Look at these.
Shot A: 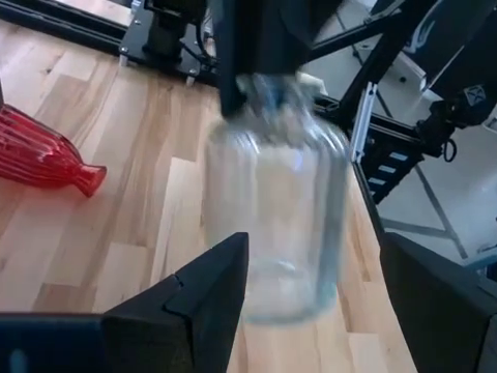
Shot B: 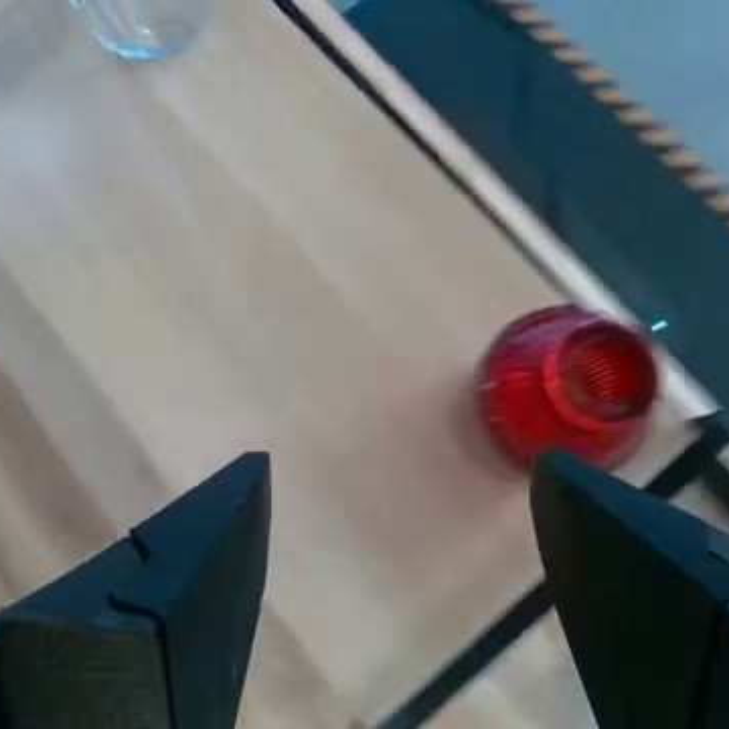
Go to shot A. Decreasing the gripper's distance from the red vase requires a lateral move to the left.
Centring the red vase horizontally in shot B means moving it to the left.
